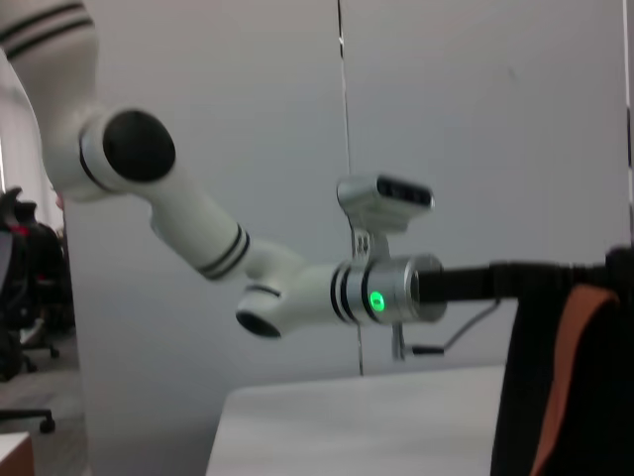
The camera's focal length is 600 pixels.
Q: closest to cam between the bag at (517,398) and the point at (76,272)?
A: The bag at (517,398).
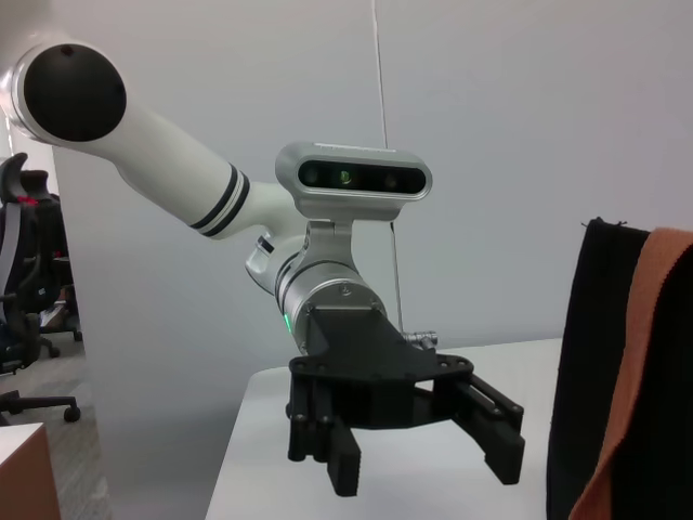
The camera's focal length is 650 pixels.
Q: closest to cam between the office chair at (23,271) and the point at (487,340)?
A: The point at (487,340).
